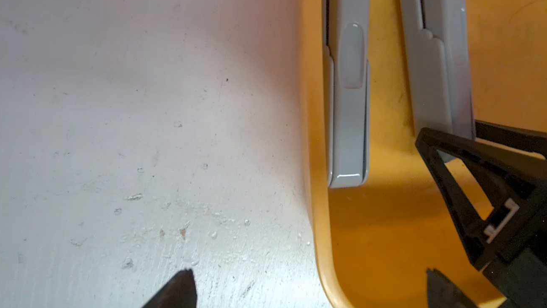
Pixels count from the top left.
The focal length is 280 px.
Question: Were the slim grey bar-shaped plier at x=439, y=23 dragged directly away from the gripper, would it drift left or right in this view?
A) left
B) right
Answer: B

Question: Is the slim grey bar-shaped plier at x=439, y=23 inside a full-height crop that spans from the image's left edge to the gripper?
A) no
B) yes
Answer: A

